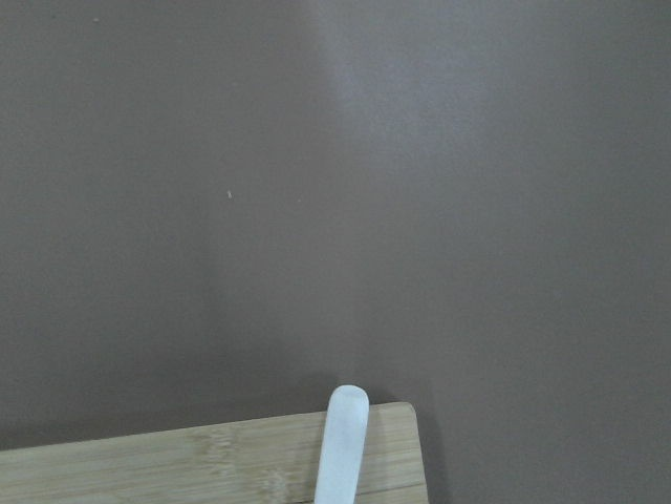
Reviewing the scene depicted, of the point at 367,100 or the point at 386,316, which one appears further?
the point at 367,100

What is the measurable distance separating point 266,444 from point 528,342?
0.138 metres

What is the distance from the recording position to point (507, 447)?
231mm

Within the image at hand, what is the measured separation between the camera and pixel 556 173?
276mm

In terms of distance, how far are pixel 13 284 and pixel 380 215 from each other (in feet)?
0.588

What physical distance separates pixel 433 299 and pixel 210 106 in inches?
6.16

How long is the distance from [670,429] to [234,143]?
0.266 metres

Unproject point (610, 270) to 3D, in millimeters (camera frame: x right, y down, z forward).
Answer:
(149, 8, 264)

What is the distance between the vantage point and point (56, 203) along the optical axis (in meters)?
0.239

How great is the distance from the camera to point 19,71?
0.256m

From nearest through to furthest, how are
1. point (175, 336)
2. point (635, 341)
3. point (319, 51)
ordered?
point (175, 336) < point (635, 341) < point (319, 51)

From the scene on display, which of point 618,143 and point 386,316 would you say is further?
point 618,143

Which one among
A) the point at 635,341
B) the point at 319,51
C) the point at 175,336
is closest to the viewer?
the point at 175,336

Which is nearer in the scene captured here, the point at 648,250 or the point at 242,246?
the point at 242,246

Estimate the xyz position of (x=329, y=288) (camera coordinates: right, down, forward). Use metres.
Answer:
(-0.003, 0.017, 0.243)

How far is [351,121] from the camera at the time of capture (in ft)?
0.886

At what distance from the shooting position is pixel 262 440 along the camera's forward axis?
0.201 metres

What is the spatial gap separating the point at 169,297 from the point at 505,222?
0.178m

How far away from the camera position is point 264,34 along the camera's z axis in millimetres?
279

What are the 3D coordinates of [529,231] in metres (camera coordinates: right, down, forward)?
(0.105, -0.013, 0.264)

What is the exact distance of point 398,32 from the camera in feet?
0.953

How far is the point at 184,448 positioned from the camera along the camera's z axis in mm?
197

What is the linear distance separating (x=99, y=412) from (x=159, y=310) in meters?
0.051
